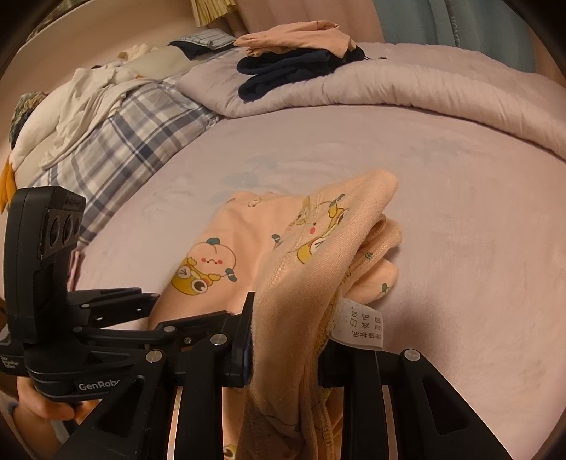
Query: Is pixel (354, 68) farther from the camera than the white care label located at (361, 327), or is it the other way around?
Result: pixel (354, 68)
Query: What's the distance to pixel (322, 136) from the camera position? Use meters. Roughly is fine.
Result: approximately 0.31 m
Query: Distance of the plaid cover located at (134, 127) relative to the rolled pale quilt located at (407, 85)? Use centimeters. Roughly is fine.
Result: approximately 67 cm
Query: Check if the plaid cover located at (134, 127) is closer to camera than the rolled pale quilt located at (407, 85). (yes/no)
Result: no
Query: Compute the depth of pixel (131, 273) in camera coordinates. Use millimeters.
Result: approximately 259 mm
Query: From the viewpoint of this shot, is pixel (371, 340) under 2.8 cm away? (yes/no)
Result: no
